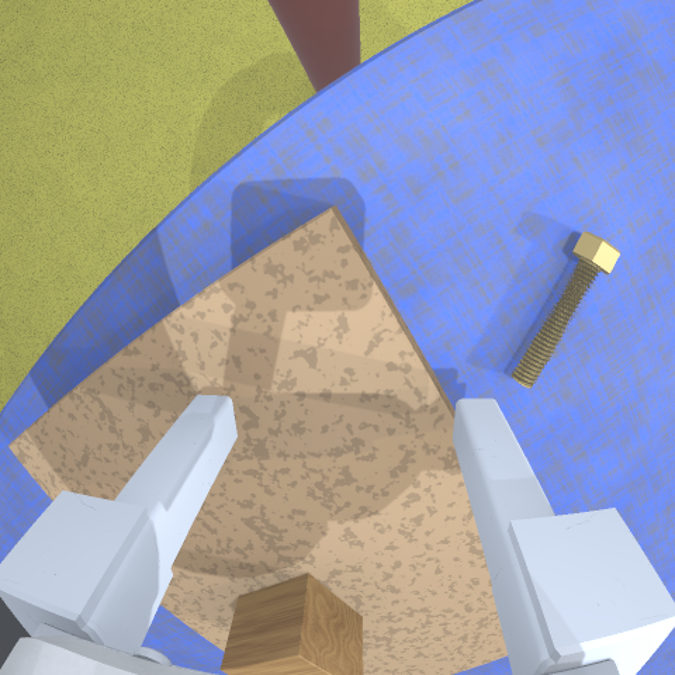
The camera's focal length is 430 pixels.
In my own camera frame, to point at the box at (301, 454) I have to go down.
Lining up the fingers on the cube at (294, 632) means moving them 2.1 centimeters to the left and 8.7 centimeters down.
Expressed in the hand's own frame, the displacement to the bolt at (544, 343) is 7.1 centimeters to the right, 1.5 centimeters up and 2.6 centimeters forward.
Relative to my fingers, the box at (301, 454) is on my left.
